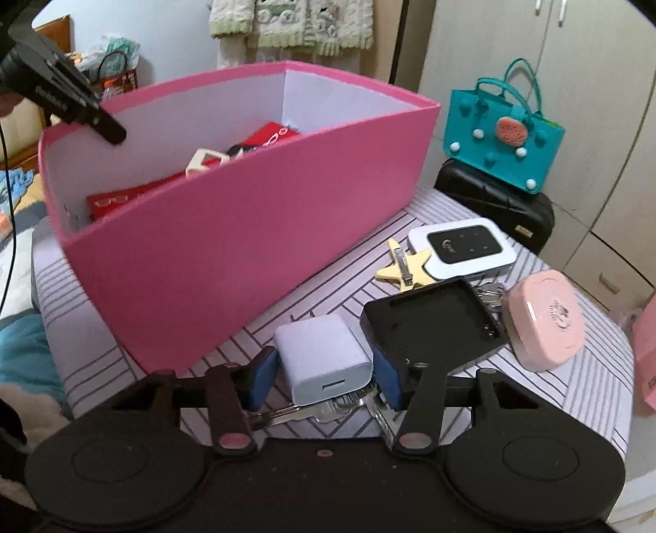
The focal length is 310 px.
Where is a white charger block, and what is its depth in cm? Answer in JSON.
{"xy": [322, 356], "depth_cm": 12.9}
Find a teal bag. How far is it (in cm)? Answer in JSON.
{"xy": [499, 146], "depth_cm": 62.6}
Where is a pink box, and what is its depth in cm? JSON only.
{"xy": [245, 230], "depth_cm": 13.8}
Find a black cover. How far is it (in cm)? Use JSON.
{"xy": [433, 327], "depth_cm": 18.7}
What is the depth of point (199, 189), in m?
0.103
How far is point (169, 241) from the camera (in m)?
0.106
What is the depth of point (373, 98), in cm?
26.1
